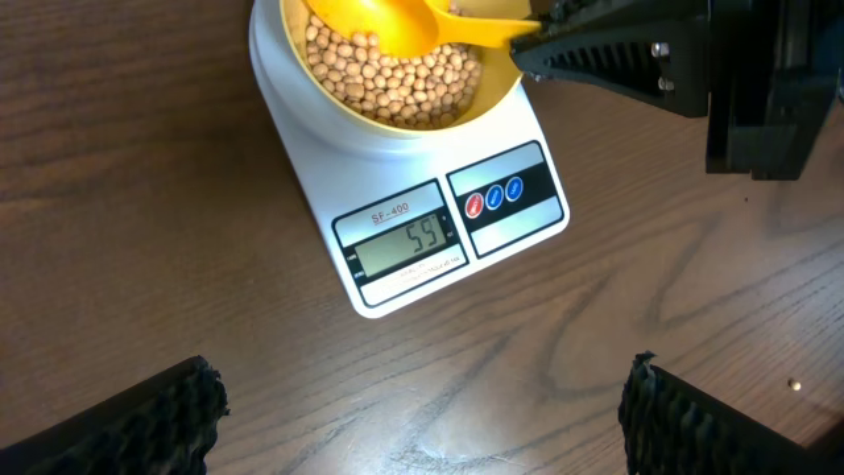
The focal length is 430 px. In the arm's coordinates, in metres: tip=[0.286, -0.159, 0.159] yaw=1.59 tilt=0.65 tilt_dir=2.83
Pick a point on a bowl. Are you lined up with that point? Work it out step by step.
Bowl: pixel (503, 77)
Spot straight below the gripper: (357, 335)
Gap right in the image ≈ 0.063 m
Gap up in the image ≈ 0.135 m
Image right, in the arm's axes = (cos(yaw), sin(yaw)) = (cos(1.59), sin(1.59)) = (-0.019, 1.000)
Image up, in the arm's axes = (-sin(yaw), cos(yaw)) = (-1.000, -0.019)
Move = gap right × image right + gap up × image up = 0.063 × (-0.019, 1.000) + 0.135 × (-1.000, -0.019) = (-0.136, 0.060) m
Goal = tip + move = (0.286, -0.159) + (-0.136, 0.060) = (0.150, -0.099) m
Length of the move = √((-0.136)² + 0.060²) = 0.149 m
Lined up (within 0.02 m)? 0.149 ≥ 0.02, so no
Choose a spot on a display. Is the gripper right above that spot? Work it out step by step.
Display: pixel (412, 239)
Spot straight below the gripper: (357, 335)
Gap right in the image ≈ 0.027 m
Gap up in the image ≈ 0.056 m
Image right, in the arm's axes = (cos(yaw), sin(yaw)) = (cos(1.59), sin(1.59)) = (-0.019, 1.000)
Image up, in the arm's axes = (-sin(yaw), cos(yaw)) = (-1.000, -0.019)
Move = gap right × image right + gap up × image up = 0.027 × (-0.019, 1.000) + 0.056 × (-1.000, -0.019) = (-0.057, 0.026) m
Goal = tip + move = (0.286, -0.159) + (-0.057, 0.026) = (0.229, -0.133) m
Length of the move = √((-0.057)² + 0.026²) = 0.063 m
Lined up (within 0.02 m)? 0.063 ≥ 0.02, so no
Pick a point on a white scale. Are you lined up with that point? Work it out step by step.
White scale: pixel (431, 205)
Spot straight below the gripper: (357, 335)
Gap right in the image ≈ 0.038 m
Gap up in the image ≈ 0.077 m
Image right, in the arm's axes = (cos(yaw), sin(yaw)) = (cos(1.59), sin(1.59)) = (-0.019, 1.000)
Image up, in the arm's axes = (-sin(yaw), cos(yaw)) = (-1.000, -0.019)
Move = gap right × image right + gap up × image up = 0.038 × (-0.019, 1.000) + 0.077 × (-1.000, -0.019) = (-0.078, 0.037) m
Goal = tip + move = (0.286, -0.159) + (-0.078, 0.037) = (0.208, -0.122) m
Length of the move = √((-0.078)² + 0.037²) = 0.086 m
Lined up (within 0.02 m)? 0.086 ≥ 0.02, so no
